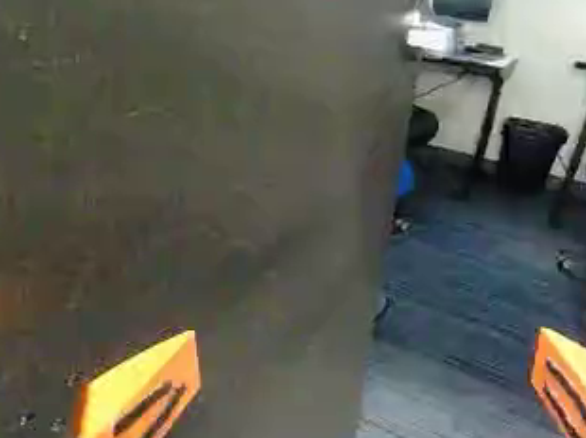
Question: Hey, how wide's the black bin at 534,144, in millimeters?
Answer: ~301 millimeters

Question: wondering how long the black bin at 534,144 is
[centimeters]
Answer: ~43.2 centimeters

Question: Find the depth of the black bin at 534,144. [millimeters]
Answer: ~2694 millimeters

